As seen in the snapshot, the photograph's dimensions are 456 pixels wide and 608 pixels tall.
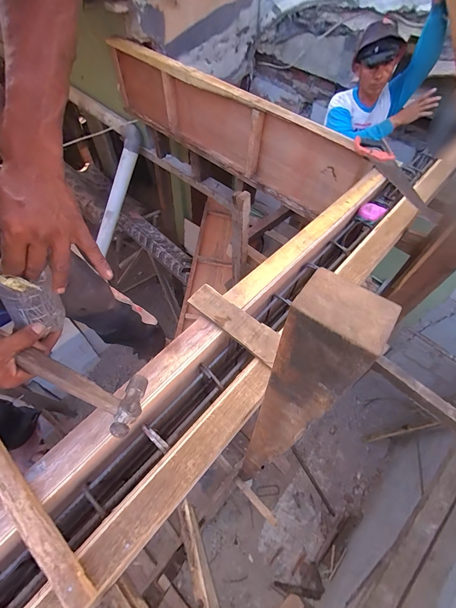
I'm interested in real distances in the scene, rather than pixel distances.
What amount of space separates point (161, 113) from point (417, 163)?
4.643ft

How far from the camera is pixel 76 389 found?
0.395m

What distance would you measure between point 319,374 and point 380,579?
193.4 centimetres

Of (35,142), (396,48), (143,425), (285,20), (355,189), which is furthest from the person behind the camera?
(285,20)

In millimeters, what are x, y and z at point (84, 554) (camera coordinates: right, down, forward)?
(-231, 403, 448)

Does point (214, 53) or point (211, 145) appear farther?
point (214, 53)

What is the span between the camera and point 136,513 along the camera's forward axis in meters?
0.468

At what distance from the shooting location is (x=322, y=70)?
1.806 m

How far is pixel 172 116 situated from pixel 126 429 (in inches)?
70.11

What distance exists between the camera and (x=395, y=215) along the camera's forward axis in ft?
3.014

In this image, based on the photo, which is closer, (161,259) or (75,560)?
(75,560)

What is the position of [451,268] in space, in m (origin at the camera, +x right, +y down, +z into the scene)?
(0.533, -0.086, 0.665)

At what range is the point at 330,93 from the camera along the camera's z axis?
6.056 feet

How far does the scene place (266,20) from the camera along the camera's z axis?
71.26 inches

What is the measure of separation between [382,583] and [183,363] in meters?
1.745

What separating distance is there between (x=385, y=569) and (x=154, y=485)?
67.36 inches

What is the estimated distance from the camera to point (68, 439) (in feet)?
1.748

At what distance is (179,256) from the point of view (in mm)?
2382

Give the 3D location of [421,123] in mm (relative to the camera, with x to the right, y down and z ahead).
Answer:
(1179, -1100, 1698)

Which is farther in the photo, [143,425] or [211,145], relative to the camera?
[211,145]

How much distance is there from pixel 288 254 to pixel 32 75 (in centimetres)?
64.2

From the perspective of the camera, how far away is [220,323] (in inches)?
26.00

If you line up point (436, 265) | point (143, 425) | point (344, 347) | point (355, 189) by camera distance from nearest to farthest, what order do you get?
1. point (344, 347)
2. point (143, 425)
3. point (436, 265)
4. point (355, 189)
